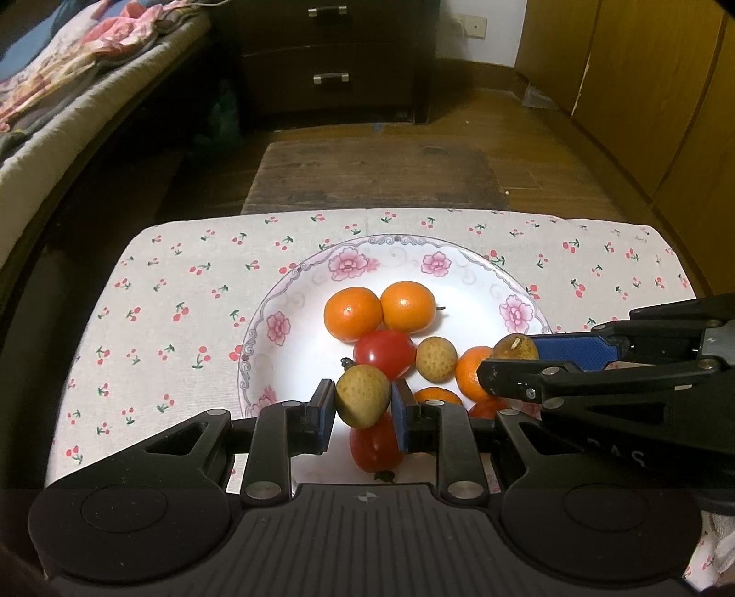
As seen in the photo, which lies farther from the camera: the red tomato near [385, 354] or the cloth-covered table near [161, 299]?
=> That's the cloth-covered table.
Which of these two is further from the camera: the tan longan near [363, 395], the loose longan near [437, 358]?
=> The loose longan is more distant.
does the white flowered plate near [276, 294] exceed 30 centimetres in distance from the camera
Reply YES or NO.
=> NO
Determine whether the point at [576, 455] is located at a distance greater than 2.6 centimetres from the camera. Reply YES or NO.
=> YES
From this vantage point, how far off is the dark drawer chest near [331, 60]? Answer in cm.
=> The dark drawer chest near [331, 60] sits about 71.1 centimetres away.
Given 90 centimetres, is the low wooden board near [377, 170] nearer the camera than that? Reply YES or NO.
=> YES
